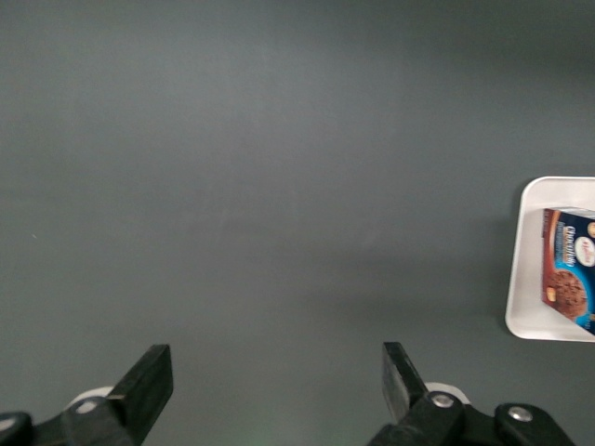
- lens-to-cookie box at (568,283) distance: 45.7 cm.
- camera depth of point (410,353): 57.7 cm.
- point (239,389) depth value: 60.8 cm.
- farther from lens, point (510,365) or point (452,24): Point (510,365).
